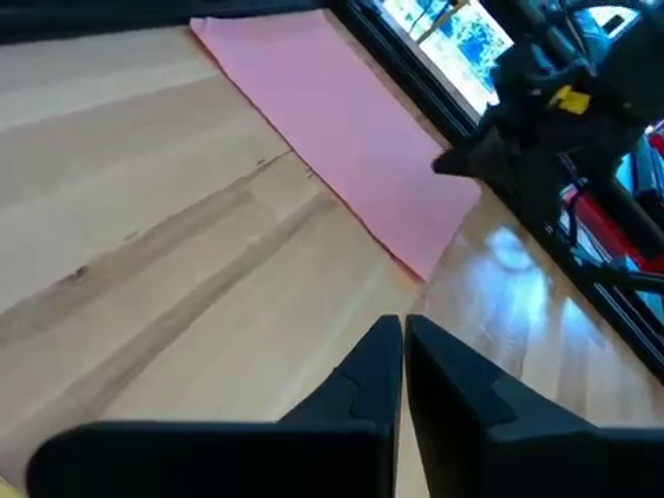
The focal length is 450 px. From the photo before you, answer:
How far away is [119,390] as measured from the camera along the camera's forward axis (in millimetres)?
215

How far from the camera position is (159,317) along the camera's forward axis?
244mm

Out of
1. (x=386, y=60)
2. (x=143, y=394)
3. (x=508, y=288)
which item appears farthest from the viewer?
(x=386, y=60)

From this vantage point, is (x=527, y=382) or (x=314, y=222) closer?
(x=314, y=222)

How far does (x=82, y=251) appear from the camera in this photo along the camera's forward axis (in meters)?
0.237

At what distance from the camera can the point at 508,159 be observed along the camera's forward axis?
1.295 feet

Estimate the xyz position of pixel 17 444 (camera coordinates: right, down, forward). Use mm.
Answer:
(-128, 80, 184)

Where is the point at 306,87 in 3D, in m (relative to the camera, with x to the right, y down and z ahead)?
(-0.024, -0.156, 0.437)

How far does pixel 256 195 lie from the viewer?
1.081 feet

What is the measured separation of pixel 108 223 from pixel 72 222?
18 mm

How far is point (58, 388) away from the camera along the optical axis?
7.95 inches

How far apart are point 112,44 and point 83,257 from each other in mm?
169

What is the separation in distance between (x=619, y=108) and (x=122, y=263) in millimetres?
364

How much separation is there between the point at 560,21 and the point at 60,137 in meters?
1.024

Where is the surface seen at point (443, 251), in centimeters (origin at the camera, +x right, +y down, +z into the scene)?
(11.3, 0.2, 44.8)

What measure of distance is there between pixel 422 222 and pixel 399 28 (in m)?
0.339

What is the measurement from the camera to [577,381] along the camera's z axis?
48.1cm

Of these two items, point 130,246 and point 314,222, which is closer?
point 130,246

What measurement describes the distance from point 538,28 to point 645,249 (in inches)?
19.46

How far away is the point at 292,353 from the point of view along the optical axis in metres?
0.282

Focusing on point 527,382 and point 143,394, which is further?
point 527,382

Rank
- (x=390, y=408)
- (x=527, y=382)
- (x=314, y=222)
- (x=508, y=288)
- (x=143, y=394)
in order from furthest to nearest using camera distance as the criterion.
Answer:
(x=508, y=288) → (x=527, y=382) → (x=314, y=222) → (x=143, y=394) → (x=390, y=408)

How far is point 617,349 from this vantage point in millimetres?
585
